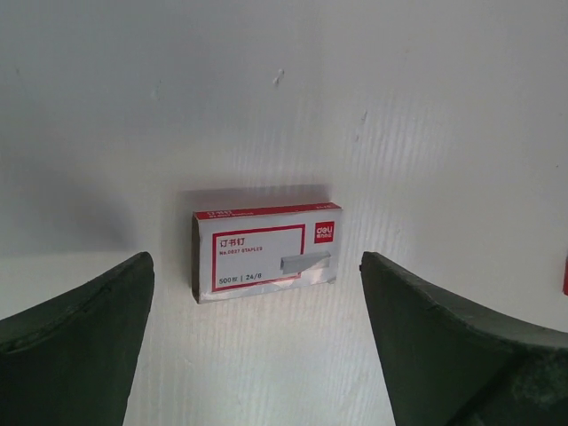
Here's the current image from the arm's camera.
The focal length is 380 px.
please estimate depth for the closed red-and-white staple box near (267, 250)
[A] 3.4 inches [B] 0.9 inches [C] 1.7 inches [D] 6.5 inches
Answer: [D]
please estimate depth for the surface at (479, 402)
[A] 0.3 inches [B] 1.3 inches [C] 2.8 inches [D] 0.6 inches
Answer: [C]
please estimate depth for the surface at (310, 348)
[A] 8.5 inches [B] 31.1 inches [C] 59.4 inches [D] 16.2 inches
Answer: [A]
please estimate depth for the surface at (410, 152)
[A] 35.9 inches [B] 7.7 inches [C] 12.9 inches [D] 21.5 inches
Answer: [B]
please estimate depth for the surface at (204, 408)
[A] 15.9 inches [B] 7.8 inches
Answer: [B]
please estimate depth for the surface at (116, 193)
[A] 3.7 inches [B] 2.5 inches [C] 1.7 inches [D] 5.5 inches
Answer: [D]
